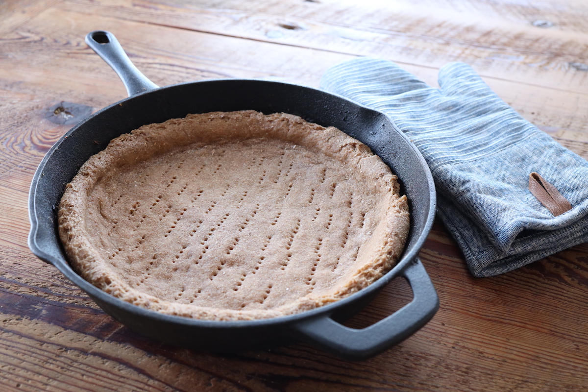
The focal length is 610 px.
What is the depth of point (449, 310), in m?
0.482
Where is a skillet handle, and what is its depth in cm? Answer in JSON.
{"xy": [379, 330], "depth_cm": 38.1}
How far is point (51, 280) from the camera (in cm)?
48.8
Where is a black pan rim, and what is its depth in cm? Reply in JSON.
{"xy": [222, 325], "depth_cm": 38.0}
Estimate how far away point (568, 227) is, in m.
0.497
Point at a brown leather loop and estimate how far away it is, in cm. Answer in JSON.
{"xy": [548, 194], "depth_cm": 50.9}
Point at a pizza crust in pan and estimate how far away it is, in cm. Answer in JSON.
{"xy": [232, 216], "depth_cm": 53.0}
